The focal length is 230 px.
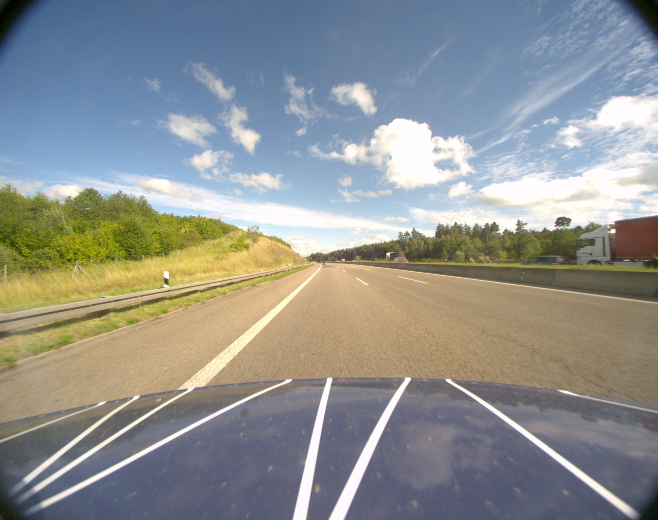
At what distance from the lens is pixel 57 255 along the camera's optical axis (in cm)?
1676

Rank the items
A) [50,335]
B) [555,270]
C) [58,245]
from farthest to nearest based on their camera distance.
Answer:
[58,245] → [555,270] → [50,335]

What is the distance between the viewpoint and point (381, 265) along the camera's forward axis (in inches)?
1816

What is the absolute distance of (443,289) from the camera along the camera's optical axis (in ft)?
38.4

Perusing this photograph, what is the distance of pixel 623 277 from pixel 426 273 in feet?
45.8

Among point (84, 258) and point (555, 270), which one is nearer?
point (555, 270)

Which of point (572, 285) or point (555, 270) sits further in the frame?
point (555, 270)

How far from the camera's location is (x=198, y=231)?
4859cm

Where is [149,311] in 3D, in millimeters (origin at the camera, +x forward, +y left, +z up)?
(7309, 5706, -1551)

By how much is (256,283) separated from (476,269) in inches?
633

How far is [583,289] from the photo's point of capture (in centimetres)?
960

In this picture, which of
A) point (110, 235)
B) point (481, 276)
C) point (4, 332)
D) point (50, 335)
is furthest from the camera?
point (110, 235)

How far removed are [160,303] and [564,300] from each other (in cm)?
1401

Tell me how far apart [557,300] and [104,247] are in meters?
31.8

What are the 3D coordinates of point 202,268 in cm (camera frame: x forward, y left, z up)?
(1765, 972, -46)

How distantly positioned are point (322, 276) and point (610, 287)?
18192 mm

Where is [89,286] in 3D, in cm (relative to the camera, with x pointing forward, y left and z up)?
(932, 972, -97)

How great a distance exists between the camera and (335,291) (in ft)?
39.3

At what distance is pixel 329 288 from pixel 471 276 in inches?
442

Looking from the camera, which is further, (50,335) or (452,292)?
(452,292)

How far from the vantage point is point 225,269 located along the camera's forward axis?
66.5 ft

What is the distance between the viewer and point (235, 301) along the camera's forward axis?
32.8ft

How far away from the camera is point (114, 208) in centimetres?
5230
